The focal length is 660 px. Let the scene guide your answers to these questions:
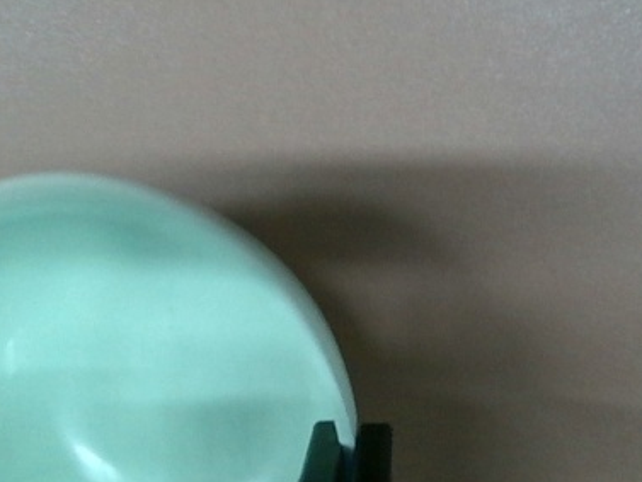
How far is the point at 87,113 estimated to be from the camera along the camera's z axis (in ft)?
0.669

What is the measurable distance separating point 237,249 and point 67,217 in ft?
0.140

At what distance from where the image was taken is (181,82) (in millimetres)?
193

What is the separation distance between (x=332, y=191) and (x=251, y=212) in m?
0.026

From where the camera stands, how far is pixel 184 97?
19.4 centimetres

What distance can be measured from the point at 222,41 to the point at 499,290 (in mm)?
104

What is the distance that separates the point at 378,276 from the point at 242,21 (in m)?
0.081

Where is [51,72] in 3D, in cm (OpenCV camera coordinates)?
(-8.0, -5.1, 20.4)

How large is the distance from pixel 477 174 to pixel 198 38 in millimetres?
87

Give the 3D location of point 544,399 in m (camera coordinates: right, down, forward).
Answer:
(0.063, 0.045, 0.182)

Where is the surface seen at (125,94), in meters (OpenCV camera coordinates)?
(-0.057, -0.043, 0.199)

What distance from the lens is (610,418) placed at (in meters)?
0.177

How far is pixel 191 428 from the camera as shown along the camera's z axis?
0.201 m

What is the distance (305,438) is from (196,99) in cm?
10.1

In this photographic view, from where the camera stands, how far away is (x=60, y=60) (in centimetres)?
20.3

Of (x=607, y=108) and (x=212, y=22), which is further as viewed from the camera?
(x=212, y=22)

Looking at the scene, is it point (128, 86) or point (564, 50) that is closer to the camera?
point (564, 50)

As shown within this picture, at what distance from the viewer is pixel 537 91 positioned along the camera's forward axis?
0.542 feet

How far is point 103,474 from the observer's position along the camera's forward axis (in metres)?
0.203

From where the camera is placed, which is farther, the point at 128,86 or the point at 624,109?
the point at 128,86

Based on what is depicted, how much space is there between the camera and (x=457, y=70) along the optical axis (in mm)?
170
